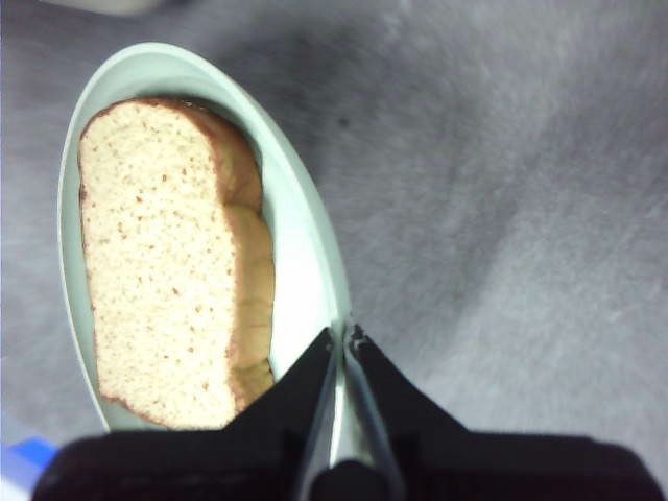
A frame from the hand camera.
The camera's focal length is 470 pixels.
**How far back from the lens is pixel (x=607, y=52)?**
Approximately 18.9 centimeters.

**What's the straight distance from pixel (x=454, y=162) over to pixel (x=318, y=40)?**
Approximately 8.6 centimeters.

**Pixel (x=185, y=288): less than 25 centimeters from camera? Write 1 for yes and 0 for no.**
1

